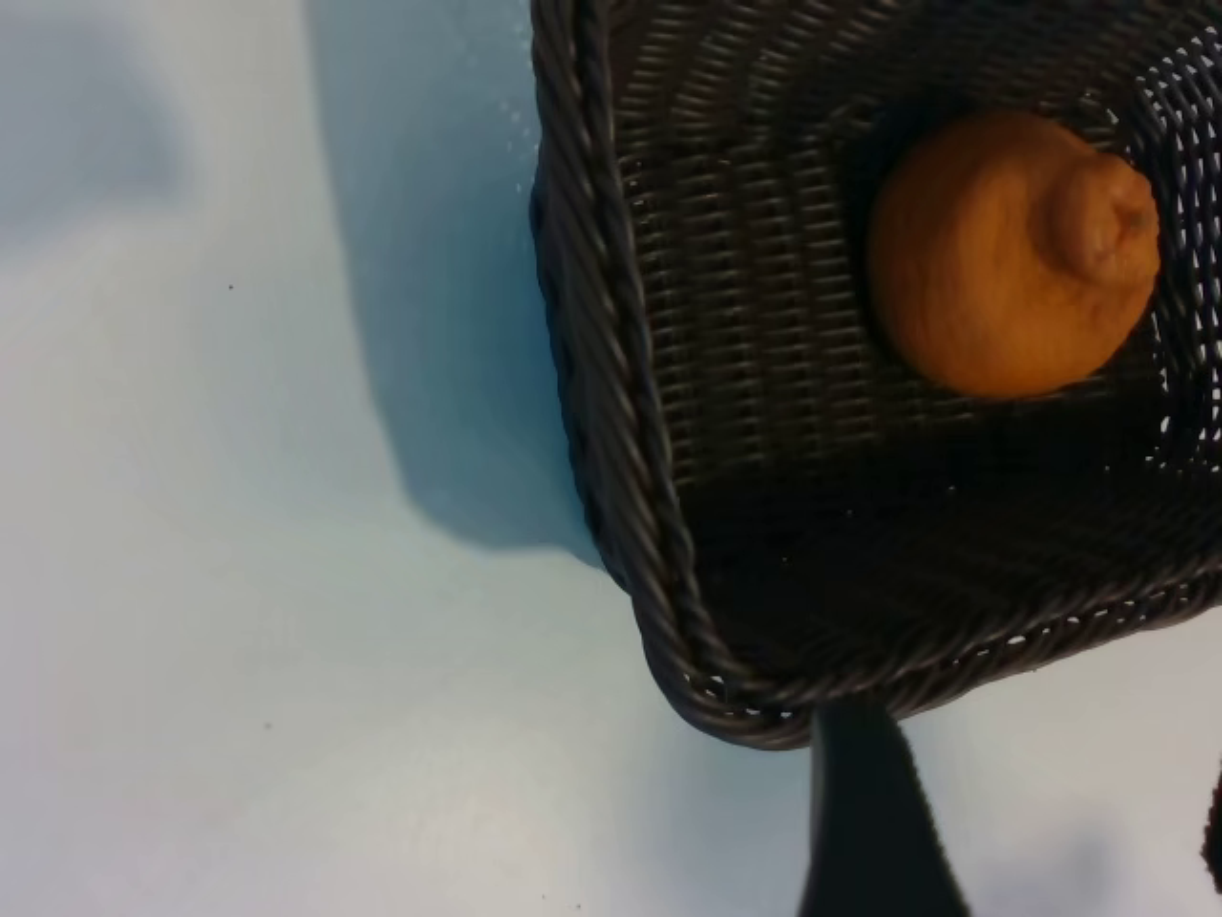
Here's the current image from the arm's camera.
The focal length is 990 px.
Quick one: depth of the orange? I need it in inches.
The depth of the orange is 7.4 in.
What does the orange measure across? I need it in inches.
The estimated width of the orange is 2.3 in.
